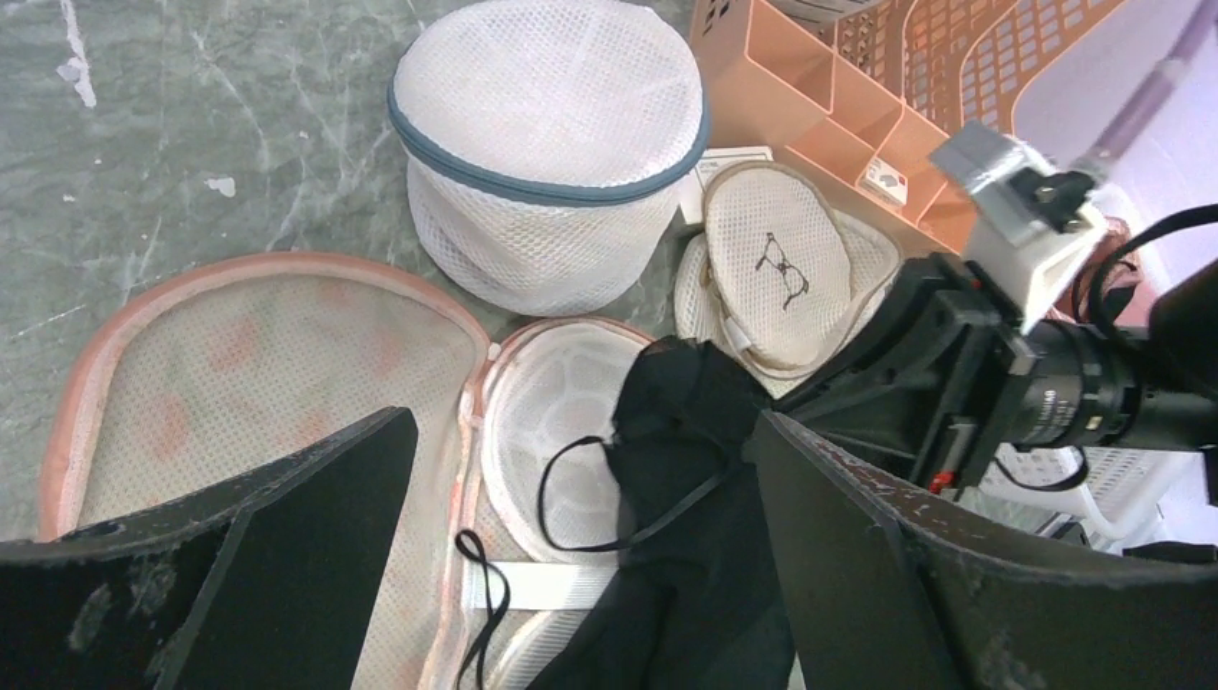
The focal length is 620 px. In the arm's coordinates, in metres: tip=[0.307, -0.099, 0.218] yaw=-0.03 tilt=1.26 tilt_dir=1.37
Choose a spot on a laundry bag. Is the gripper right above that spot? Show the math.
Laundry bag: pixel (552, 121)
Going straight down, the gripper lands at: (408, 496)
Gap right in the picture ≈ 0.031 m
Gap up in the picture ≈ 0.177 m
Picture right, in the arm's axes = (cos(yaw), sin(yaw)) = (cos(-0.03), sin(-0.03)) = (1.000, -0.030)
Picture up, in the arm's axes = (-sin(yaw), cos(yaw)) = (0.030, 1.000)
Move = gap right × picture right + gap up × picture up = 0.031 × (1.000, -0.030) + 0.177 × (0.030, 1.000) = (0.036, 0.176) m
Target = tip + move = (0.307, -0.099) + (0.036, 0.176) = (0.343, 0.077) m
Distance to move = √(0.036² + 0.176²) = 0.180 m
Lined up (within 0.02 m)? 0.180 ≥ 0.02, so no
